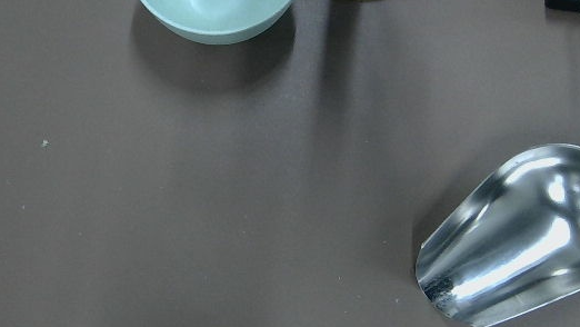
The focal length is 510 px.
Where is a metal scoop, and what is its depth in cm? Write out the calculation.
Position in the image: (519, 246)
Endpoints: (491, 175), (544, 304)
Size in the image = √((544 - 491)² + (304 - 175)²) = 139 px
Real size ≈ 9.2 cm
Distance = focal length · real size / size in the image = 510 · 9.2 / 139 = 33.8 cm
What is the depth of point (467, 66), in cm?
41.1
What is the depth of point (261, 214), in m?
0.390
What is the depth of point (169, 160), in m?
0.402
